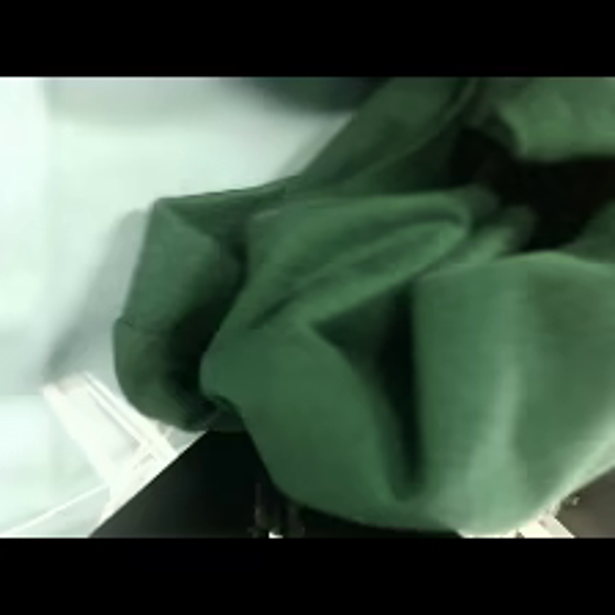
Query: Tell me if the spot at (108, 188) is beyond 300 mm from the camera.
Result: no
Query: How far into the scene is the spot at (97, 133), counting from the camera (millimetres)? Roughly is fine.
Result: In camera coordinates, the spot at (97, 133) has a depth of 130 mm.
Query: Compute the depth of the spot at (72, 336) in camera coordinates. (Unit: millimetres) Roughly is fine.
Result: The spot at (72, 336) lies at roughly 148 mm from the camera.
Query: Need depth of the spot at (17, 297) from the camera. (Unit: millimetres) Roughly is fine.
Result: Measured from the camera, the spot at (17, 297) is 134 mm away.
